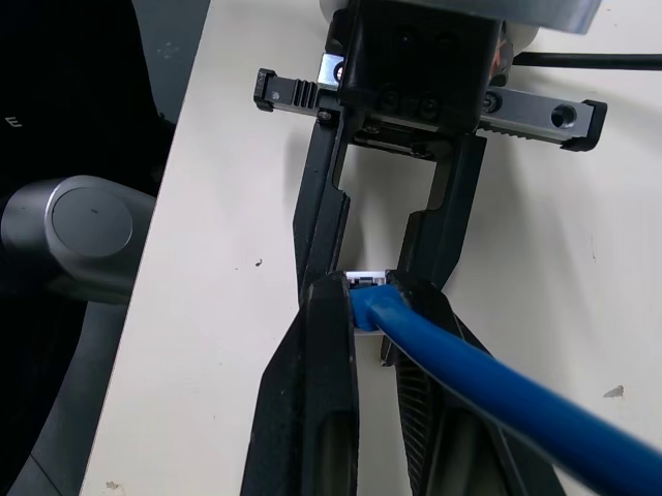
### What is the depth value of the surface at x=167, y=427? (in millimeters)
132 mm

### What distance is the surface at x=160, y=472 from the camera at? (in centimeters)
12.7 cm

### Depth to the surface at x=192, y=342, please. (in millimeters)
141 mm

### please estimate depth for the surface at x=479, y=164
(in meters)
0.115 m

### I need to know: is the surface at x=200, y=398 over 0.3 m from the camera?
no

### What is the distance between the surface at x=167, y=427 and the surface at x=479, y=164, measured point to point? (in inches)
5.0 in

